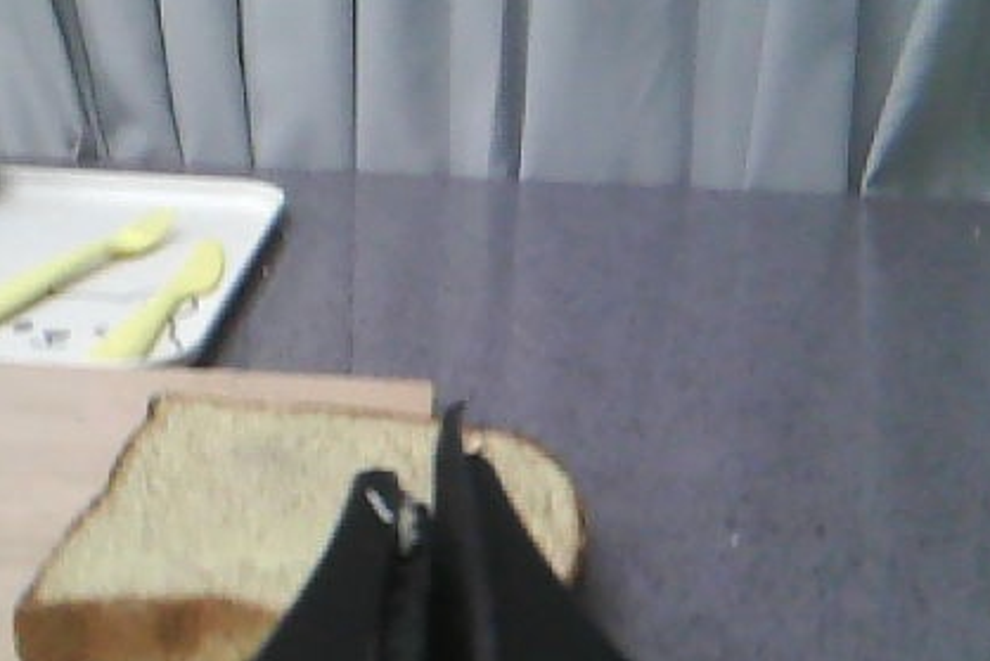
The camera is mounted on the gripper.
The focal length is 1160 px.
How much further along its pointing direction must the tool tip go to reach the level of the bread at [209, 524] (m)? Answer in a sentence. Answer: The approach depth from the fingertips to the bread at [209, 524] is about 0.180 metres.
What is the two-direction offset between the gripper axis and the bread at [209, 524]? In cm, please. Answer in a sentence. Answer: The alignment correction needed for the bread at [209, 524] in the tool frame is 5.9 centimetres left and 12.0 centimetres down.
